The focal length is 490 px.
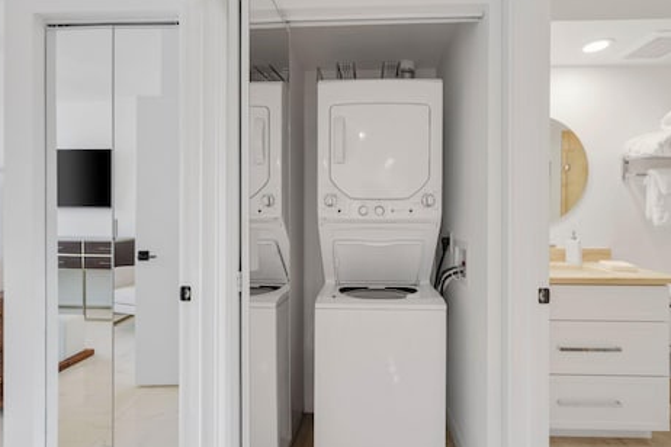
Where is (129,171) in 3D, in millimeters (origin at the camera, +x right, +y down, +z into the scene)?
(-838, -213, 2009)

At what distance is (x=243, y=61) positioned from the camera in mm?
1456

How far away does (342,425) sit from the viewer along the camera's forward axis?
220 centimetres

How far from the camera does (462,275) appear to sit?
2367 millimetres

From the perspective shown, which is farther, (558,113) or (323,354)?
(558,113)

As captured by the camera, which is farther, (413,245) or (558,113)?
(558,113)

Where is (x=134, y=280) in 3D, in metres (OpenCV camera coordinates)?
(-0.81, 0.23, 2.01)

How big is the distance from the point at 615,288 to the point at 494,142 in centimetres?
119

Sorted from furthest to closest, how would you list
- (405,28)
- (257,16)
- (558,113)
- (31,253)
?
1. (558,113)
2. (405,28)
3. (31,253)
4. (257,16)

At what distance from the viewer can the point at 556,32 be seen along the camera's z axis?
2.34 m

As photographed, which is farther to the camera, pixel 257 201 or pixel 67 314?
pixel 67 314

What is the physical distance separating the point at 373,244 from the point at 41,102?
62.8 inches

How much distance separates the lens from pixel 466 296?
2.24 metres

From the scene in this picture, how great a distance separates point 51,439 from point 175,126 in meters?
1.37

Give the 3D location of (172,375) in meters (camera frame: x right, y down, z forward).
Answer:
(-0.63, 0.58, 1.92)

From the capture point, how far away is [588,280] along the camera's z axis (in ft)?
7.89

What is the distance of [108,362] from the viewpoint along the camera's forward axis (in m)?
2.04

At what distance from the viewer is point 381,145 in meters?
2.38

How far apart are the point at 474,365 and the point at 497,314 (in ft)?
1.18

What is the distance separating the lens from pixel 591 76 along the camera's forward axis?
9.67 feet

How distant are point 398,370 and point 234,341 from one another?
806 millimetres

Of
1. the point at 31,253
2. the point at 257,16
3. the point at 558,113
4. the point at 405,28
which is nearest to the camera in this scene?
the point at 257,16

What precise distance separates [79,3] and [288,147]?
994 mm
